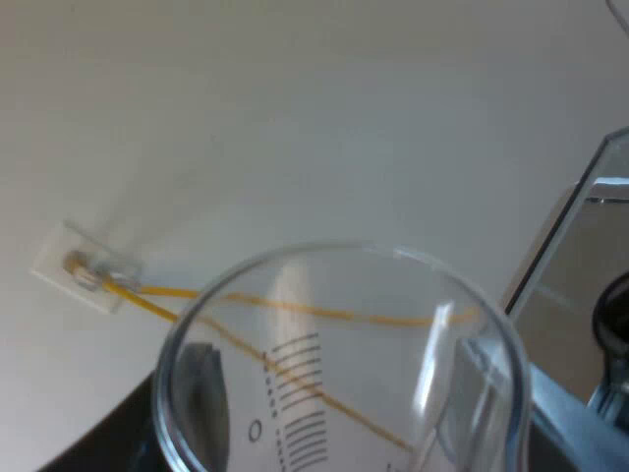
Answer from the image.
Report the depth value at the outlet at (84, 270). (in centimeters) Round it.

Estimated at 81 centimeters.

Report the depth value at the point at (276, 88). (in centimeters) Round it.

Estimated at 83 centimeters.

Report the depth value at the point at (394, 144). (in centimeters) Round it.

Estimated at 92 centimeters.

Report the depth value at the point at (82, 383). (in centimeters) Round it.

Estimated at 83 centimeters.

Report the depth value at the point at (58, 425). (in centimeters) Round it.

Estimated at 83 centimeters.

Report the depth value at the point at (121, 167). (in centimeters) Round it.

Estimated at 79 centimeters.

